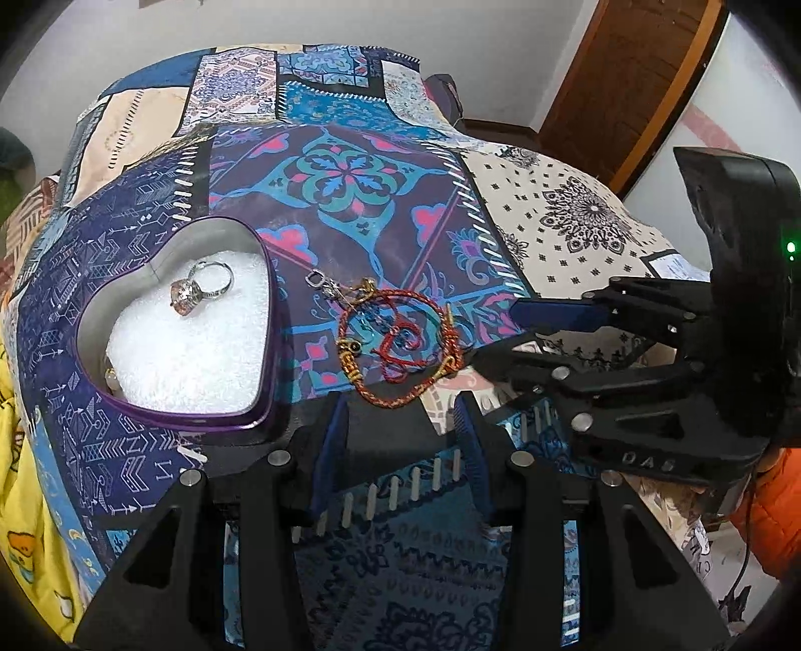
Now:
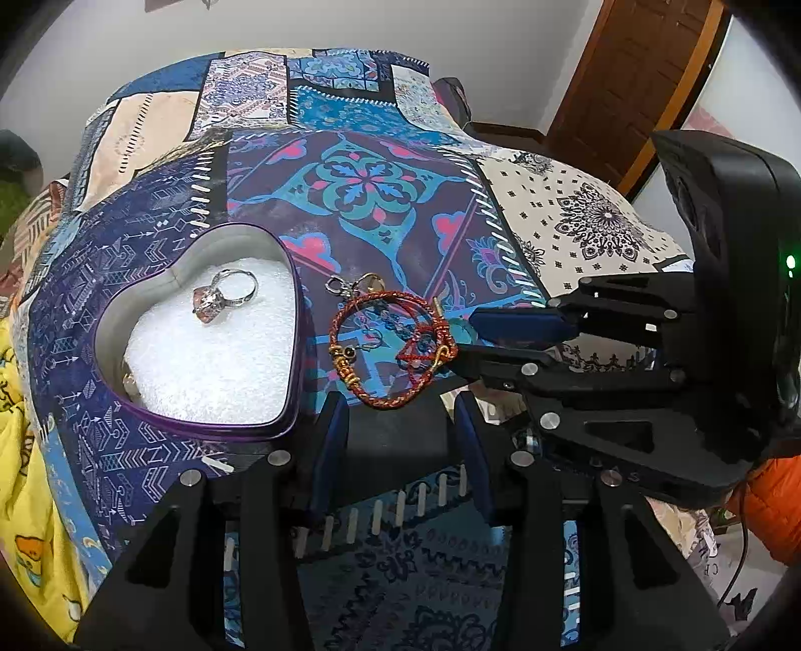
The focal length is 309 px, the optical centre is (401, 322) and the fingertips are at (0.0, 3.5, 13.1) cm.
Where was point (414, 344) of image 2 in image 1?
[392, 338]
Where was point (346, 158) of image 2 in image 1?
[327, 152]
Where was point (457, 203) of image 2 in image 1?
[438, 195]
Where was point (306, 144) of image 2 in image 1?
[288, 138]
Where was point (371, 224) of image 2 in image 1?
[349, 216]
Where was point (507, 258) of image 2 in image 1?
[488, 250]
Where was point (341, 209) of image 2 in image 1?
[320, 201]
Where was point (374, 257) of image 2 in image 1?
[351, 248]
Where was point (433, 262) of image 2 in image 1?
[411, 254]
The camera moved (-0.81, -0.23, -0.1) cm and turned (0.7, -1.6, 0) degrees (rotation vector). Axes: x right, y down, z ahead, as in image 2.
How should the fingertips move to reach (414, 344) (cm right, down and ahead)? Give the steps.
Match in image 1: (392, 338)
Lens distortion: too large to triangulate
Depth ~ 15.3 cm
Right of the camera = (x - centre x) * depth / focal length = (414 - 401) * 15.3 / 309 = 0.6 cm
Down from the camera = (y - centre y) * depth / focal length = (344 - 322) * 15.3 / 309 = 1.1 cm
From the fingertips = (right, down, depth) - fingertips = (0.6, 1.1, 15.3) - (0.0, 3.5, 13.1) = (0.6, -2.4, 2.2) cm
If I closed now, would that point be between the fingertips? no
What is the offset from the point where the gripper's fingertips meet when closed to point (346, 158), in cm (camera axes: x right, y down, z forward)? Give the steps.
Match in image 1: (327, 152)
Lens distortion: too large to triangulate
Depth ~ 19.6 cm
Right of the camera ~ -4.0 cm
Down from the camera ~ -11.7 cm
From the fingertips = (right, down, depth) - fingertips = (-4.0, -11.7, 19.6) - (0.0, 3.5, 13.1) = (-4.0, -15.2, 6.5) cm
If I closed now, would that point be between the fingertips? no
